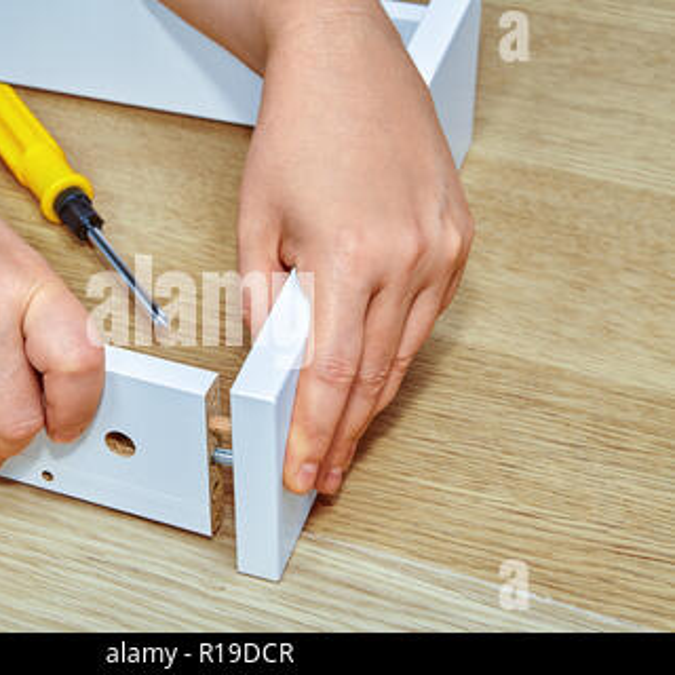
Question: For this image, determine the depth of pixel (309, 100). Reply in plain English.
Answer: 70.0 centimetres.

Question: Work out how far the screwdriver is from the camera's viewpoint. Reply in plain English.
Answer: Around 79.9 centimetres.

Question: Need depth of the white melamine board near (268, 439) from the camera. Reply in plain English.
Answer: It's 61.8 centimetres away.

